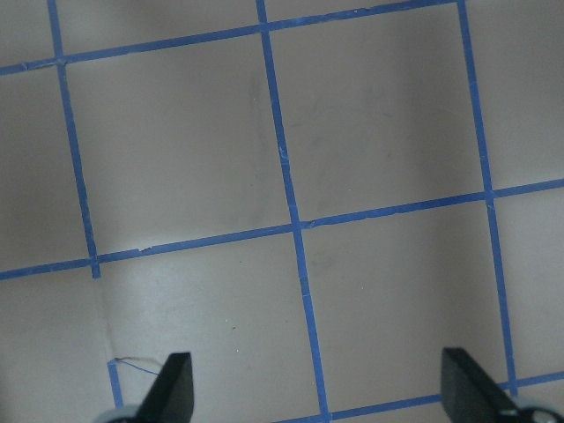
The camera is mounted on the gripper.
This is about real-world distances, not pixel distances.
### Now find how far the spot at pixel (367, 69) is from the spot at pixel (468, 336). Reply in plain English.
In the real scene, the spot at pixel (468, 336) and the spot at pixel (367, 69) are separated by 0.349 m, point to point.

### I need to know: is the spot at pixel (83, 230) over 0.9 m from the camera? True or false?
false

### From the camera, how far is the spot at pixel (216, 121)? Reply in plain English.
The distance between the camera and the spot at pixel (216, 121) comes out to 0.487 m.

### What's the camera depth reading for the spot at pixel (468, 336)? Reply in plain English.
The depth of the spot at pixel (468, 336) is 0.507 m.

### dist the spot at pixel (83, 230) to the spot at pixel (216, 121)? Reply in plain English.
distance from the spot at pixel (83, 230) to the spot at pixel (216, 121) is roughly 0.206 m

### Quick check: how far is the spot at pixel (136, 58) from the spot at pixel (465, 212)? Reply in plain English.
The spot at pixel (136, 58) and the spot at pixel (465, 212) are 0.436 m apart.

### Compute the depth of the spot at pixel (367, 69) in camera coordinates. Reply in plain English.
Judging by eye, the spot at pixel (367, 69) is 0.489 m from the camera.

